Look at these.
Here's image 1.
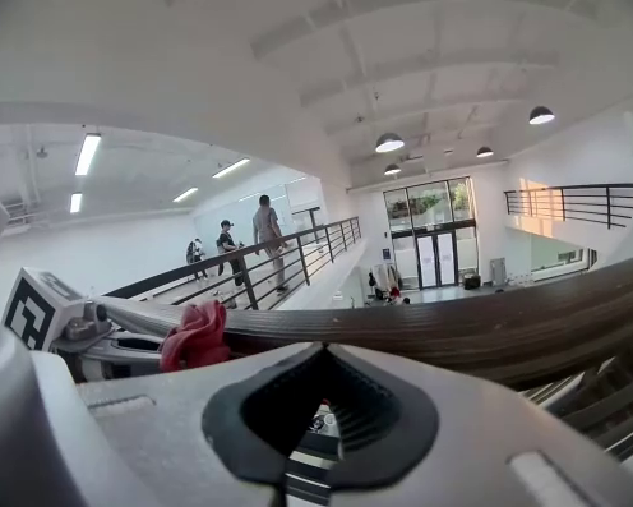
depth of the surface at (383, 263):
7.40 metres
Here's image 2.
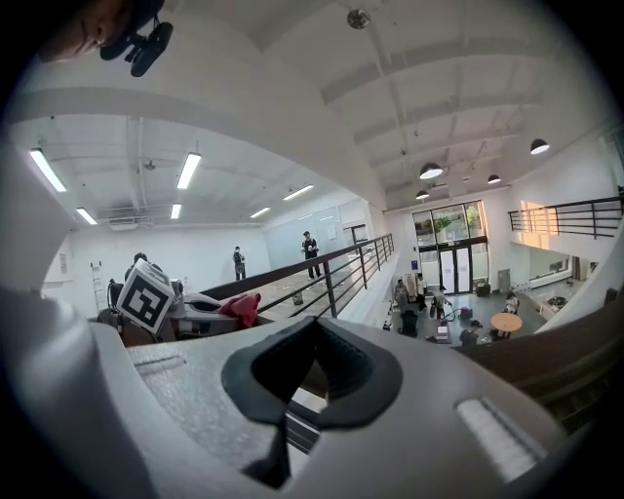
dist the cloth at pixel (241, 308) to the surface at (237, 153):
3.98 metres
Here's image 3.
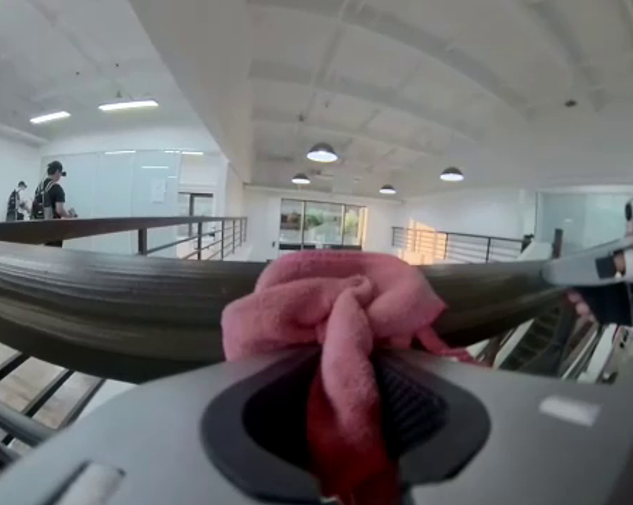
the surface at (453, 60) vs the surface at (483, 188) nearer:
The surface at (453, 60)
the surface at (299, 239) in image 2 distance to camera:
5.80 metres
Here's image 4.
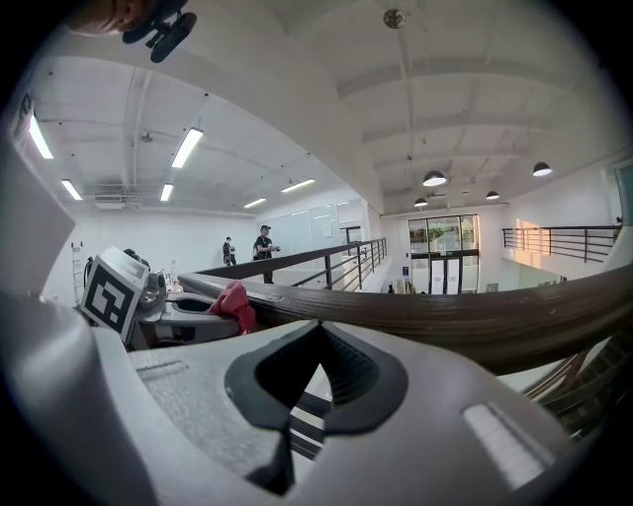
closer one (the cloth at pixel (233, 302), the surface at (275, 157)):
The cloth at pixel (233, 302)
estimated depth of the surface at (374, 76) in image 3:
2.91 metres
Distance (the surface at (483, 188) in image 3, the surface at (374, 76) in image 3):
3.82 metres
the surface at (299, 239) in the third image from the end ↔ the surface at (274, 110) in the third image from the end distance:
4.78 metres
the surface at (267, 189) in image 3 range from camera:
7.06 metres
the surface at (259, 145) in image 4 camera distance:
3.17 metres
